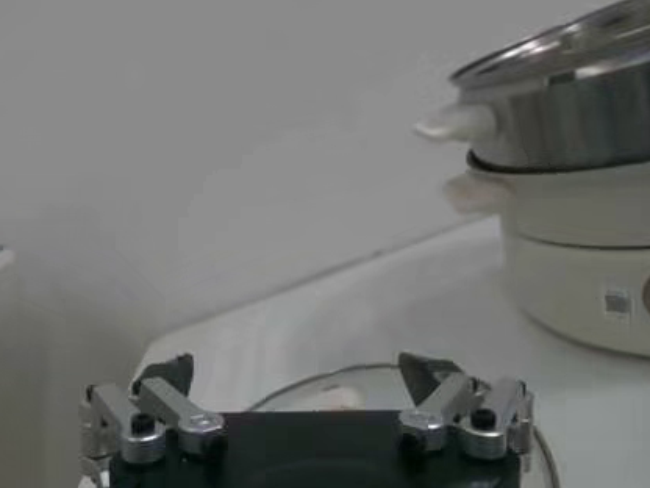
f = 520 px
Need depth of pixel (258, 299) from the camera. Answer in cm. 74.1cm.
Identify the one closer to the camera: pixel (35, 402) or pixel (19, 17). Pixel (19, 17).
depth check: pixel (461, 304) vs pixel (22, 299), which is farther Pixel (22, 299).
